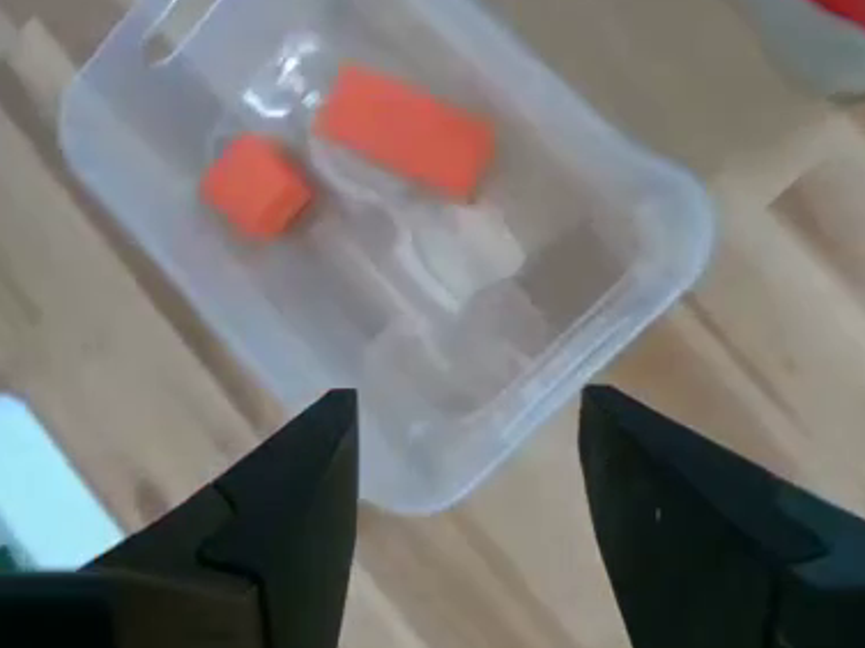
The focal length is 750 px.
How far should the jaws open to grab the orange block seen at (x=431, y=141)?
Around 3.1 cm, I'd say.
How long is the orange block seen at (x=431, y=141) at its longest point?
Best guess, 6.8 cm.
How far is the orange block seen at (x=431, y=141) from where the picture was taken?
28.2 cm.
